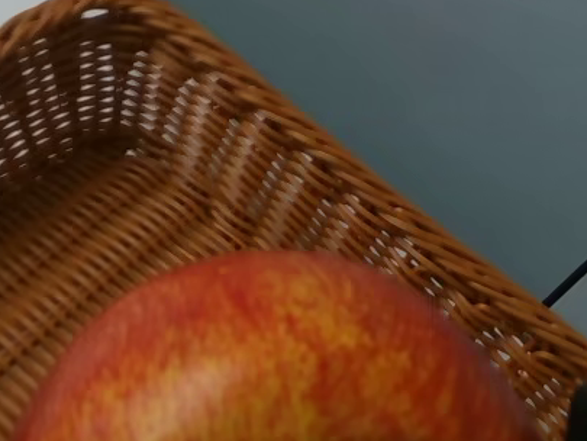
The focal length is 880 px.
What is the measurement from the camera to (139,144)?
410 millimetres

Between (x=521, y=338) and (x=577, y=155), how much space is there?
242 millimetres

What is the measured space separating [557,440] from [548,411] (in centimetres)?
1.1

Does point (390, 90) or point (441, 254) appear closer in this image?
point (441, 254)

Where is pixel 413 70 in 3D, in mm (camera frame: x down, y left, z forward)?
(-101, -81, 594)

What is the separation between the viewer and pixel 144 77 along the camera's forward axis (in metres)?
0.391

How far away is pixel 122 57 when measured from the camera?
385 mm

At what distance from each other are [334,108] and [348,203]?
12.09 inches

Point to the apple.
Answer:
(273, 401)

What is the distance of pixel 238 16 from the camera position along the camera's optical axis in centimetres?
66.7

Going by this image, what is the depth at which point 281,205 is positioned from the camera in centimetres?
38.7

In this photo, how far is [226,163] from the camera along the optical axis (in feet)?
1.286

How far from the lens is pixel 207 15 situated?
2.256ft

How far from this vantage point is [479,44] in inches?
21.67

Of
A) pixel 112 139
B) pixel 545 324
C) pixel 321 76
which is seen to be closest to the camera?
pixel 545 324

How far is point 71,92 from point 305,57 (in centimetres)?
29.4

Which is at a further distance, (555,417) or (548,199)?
(548,199)

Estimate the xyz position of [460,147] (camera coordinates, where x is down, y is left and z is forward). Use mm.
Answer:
(-50, -114, 610)
